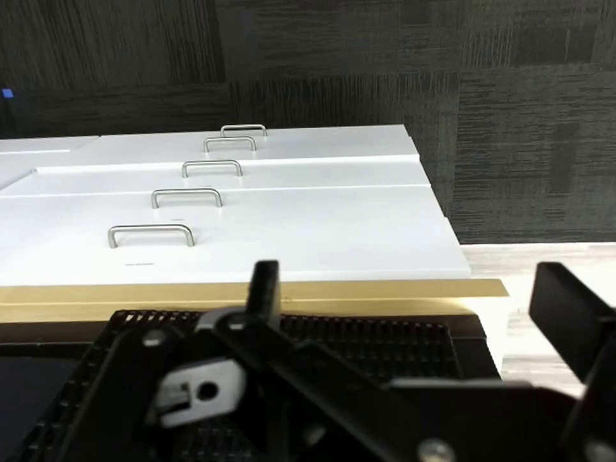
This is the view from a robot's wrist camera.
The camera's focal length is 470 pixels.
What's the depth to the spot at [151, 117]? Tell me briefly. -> The spot at [151, 117] has a depth from the camera of 130.0 centimeters.
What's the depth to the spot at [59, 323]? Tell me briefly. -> The spot at [59, 323] has a depth from the camera of 52.2 centimeters.
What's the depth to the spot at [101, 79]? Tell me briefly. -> The spot at [101, 79] has a depth from the camera of 126.5 centimeters.
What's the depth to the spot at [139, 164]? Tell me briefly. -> The spot at [139, 164] has a depth from the camera of 95.7 centimeters.
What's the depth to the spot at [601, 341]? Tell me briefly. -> The spot at [601, 341] has a depth from the camera of 12.4 centimeters.
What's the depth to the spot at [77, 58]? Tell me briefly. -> The spot at [77, 58] has a depth from the camera of 124.7 centimeters.
